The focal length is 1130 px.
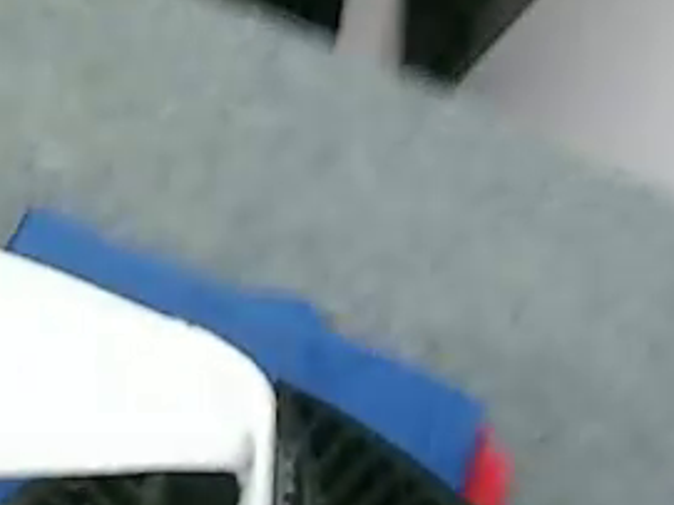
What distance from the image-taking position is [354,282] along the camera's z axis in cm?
46.4

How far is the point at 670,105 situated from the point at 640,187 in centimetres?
37.4

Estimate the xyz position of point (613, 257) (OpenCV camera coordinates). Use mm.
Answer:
(127, 2, 522)

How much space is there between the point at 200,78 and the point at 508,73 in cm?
75.3

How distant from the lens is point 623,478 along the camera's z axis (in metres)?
0.473

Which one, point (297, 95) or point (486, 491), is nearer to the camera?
point (486, 491)

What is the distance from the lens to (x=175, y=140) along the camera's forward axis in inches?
18.05

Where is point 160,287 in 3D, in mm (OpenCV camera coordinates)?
(-62, 12, 394)

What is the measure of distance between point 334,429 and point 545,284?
389 millimetres

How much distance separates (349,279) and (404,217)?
4.3cm

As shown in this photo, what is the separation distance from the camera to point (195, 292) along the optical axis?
39.6 centimetres

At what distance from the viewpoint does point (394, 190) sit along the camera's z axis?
491mm

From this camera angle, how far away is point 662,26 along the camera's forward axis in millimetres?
938

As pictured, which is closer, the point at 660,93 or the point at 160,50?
the point at 160,50

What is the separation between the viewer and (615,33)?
1005mm

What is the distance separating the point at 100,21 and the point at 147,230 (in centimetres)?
9.7

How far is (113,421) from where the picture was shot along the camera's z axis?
0.390ft

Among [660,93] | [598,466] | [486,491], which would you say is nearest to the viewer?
[486,491]

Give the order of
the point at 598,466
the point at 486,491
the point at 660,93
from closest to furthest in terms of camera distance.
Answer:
the point at 486,491 < the point at 598,466 < the point at 660,93

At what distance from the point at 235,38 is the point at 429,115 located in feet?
0.312

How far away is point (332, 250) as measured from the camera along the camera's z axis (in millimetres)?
466

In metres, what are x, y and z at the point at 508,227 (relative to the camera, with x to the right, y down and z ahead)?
(0.077, -0.011, 0.507)

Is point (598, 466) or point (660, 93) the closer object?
point (598, 466)
